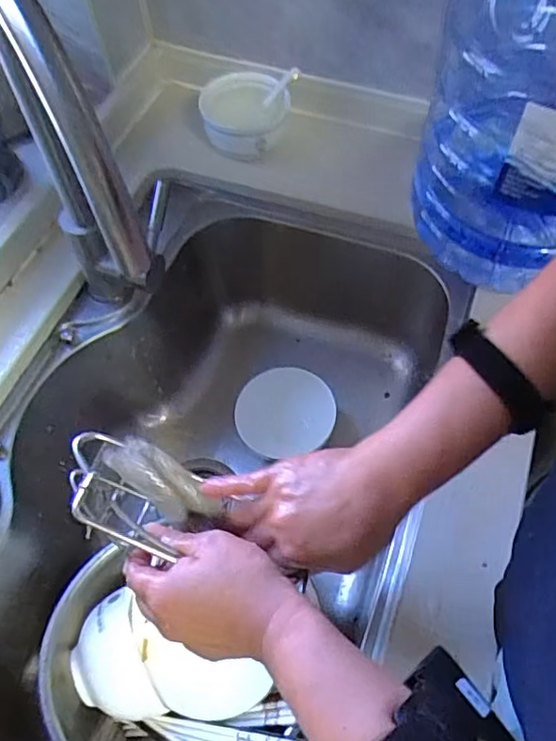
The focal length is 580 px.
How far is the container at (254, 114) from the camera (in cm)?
75.3
